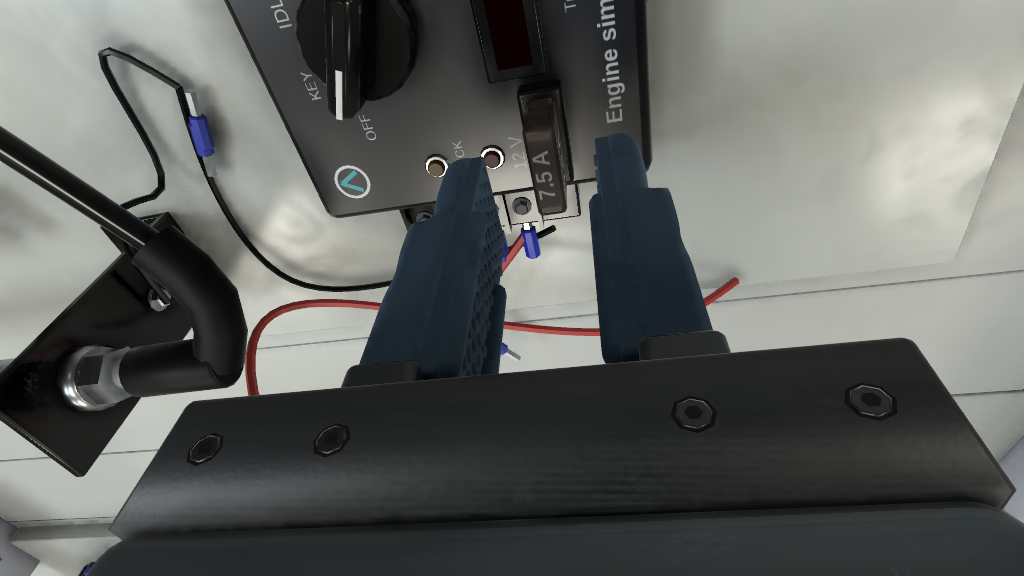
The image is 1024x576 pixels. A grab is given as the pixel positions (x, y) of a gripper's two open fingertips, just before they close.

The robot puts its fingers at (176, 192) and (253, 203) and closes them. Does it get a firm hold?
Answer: No

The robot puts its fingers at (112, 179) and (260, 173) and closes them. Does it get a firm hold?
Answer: Yes

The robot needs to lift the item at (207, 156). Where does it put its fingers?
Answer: [[137, 195], [190, 73]]

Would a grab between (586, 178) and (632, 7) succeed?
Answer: No

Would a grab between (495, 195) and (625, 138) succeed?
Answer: Yes

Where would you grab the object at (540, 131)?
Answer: [[498, 147], [600, 126]]

